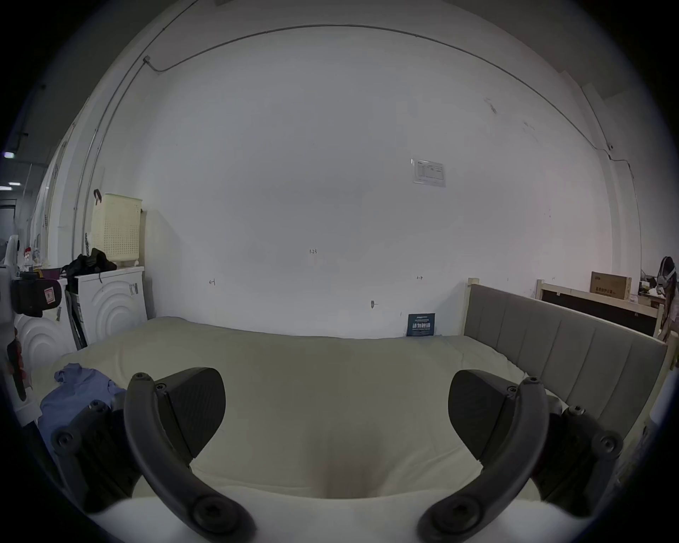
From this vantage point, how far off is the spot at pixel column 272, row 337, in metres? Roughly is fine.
1.03 metres.

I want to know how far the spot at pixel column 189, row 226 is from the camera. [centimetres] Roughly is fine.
106 centimetres.

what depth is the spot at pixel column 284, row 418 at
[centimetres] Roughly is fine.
45 centimetres.

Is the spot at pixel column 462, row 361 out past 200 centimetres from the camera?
Nope.

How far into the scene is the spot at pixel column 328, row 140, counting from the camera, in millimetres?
1029 millimetres.

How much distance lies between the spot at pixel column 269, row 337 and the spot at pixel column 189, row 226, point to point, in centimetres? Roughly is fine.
90 centimetres.

